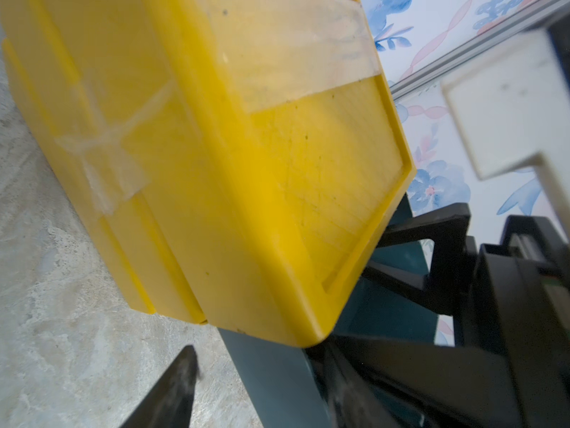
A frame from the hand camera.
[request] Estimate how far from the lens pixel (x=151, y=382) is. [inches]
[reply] approximately 8.8 inches
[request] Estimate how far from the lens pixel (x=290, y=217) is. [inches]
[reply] approximately 2.9 inches
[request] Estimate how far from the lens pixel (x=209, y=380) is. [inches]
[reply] approximately 10.4 inches
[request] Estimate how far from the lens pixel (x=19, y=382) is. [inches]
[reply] approximately 6.3 inches
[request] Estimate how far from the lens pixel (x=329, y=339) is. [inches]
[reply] approximately 3.7 inches
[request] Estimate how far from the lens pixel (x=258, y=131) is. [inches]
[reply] approximately 2.8 inches
